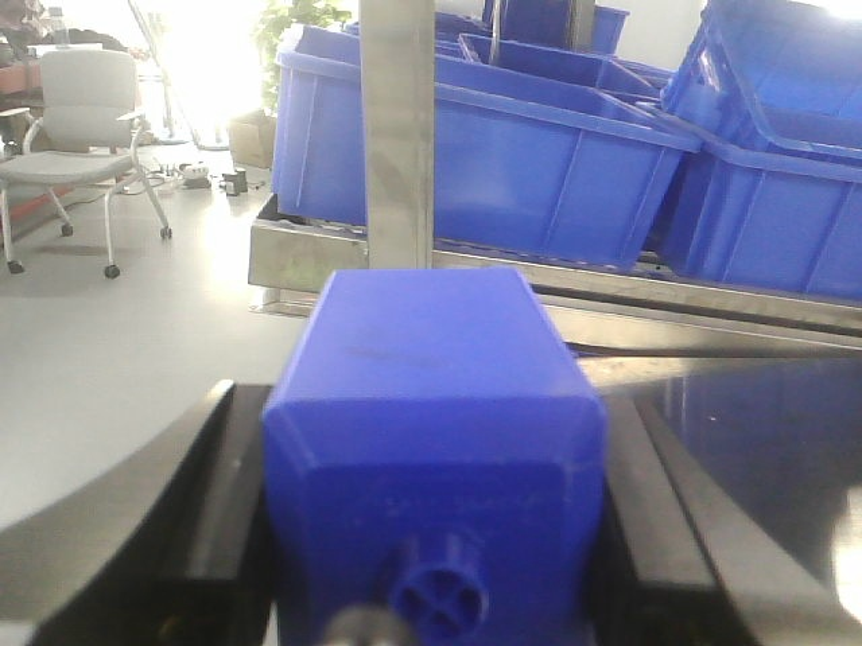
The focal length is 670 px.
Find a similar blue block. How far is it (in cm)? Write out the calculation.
Location: (435, 420)
Edges: (266, 457), (602, 457)
Span in the image = 602 - 266 = 336 px
Actual span: about 4.1 cm
Distance from the camera = focal length * actual span / span in the image = 670 * 4.1 / 336 = 8.2 cm
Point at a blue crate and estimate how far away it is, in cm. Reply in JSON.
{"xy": [552, 168], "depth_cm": 73.5}
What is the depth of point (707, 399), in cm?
62.9
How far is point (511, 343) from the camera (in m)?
0.10
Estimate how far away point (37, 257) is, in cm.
262.9
